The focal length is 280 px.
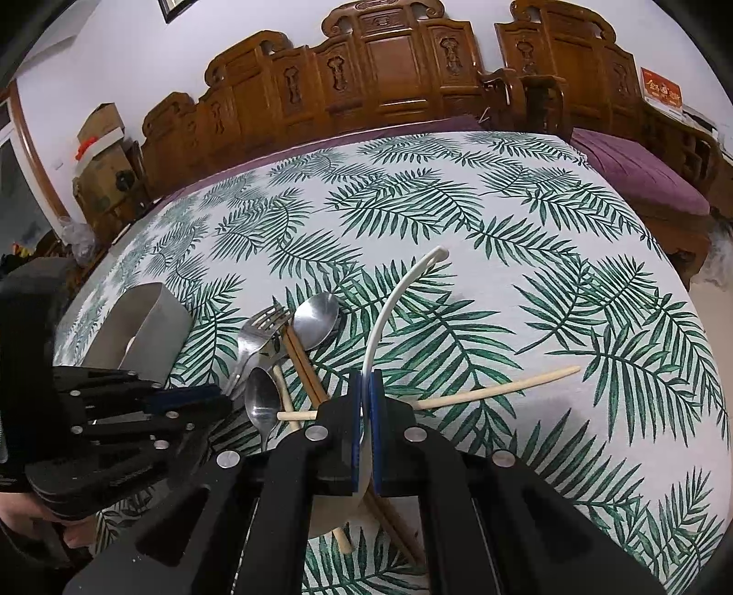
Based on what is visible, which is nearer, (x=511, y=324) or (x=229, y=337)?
(x=511, y=324)

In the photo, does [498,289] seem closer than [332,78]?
Yes

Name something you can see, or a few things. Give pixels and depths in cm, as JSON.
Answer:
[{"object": "white rice paddle", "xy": [385, 311], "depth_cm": 15.6}]

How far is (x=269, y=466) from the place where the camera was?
6.4cm

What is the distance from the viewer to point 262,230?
0.35m

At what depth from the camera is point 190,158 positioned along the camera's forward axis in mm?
1286

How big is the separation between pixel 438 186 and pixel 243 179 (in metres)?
0.49

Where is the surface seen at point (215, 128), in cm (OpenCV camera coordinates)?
(-81.7, -98.7, 114.7)

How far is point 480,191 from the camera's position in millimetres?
296

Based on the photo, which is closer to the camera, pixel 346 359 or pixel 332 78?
pixel 346 359

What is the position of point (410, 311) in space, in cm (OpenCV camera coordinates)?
(3.3, 0.2, 20.7)

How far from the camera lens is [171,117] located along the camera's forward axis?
1123mm

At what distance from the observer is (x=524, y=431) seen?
0.13 m

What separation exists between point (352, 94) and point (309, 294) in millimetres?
1137

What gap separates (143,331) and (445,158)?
0.46 meters

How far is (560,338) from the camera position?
158mm

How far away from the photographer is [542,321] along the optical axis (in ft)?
0.56

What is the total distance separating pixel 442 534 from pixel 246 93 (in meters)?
1.60
